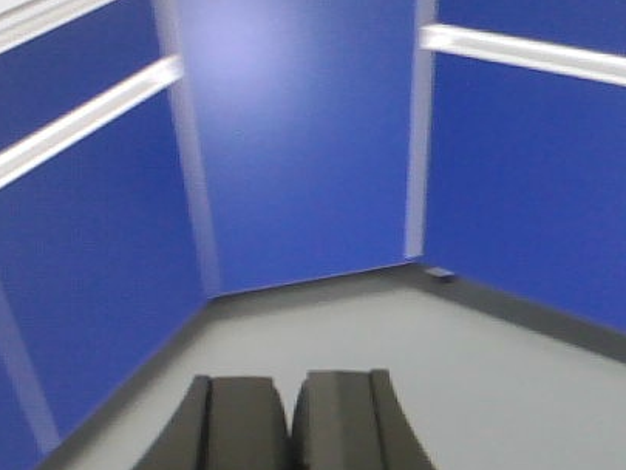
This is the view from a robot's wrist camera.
Query: Please verify whether the lens is less than 300 centimeters from the blue cabinet fronts at [306, 112].
A) Yes
B) No
Result: A
Query: Quick one: depth of the grey floor at [585, 453]?
A) 231 centimeters
B) 116 centimeters
Result: B
Query: If I drew a straight line from the spot at pixel [295, 243] to the blue cabinet fronts at [306, 112], how long would it be?
A) 26 centimeters
B) 12 centimeters
Result: A
